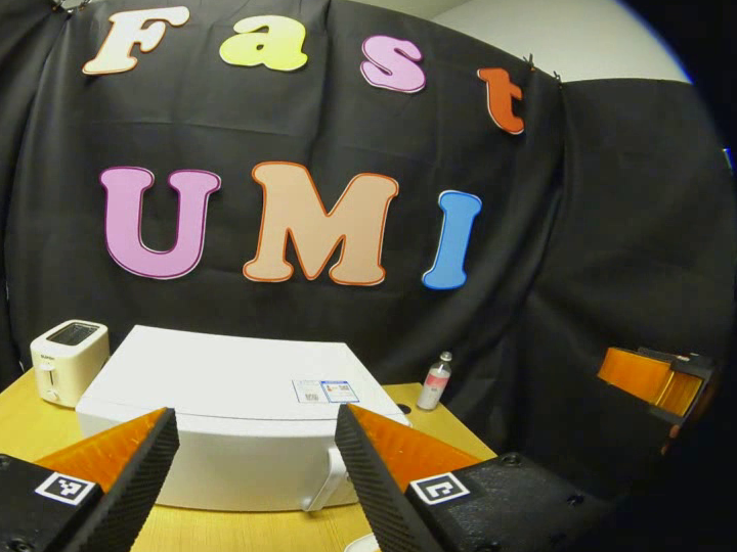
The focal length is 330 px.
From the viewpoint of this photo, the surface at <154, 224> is 0.63 metres away.
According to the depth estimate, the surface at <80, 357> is 0.44 metres from the camera.
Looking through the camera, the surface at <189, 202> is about 0.64 metres away.
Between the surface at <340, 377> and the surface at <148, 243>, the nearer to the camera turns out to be the surface at <340, 377>.
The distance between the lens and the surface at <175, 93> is 0.60 metres.
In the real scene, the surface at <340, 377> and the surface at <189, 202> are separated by 0.55 metres, point to point.
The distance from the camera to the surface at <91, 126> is 0.53 metres.
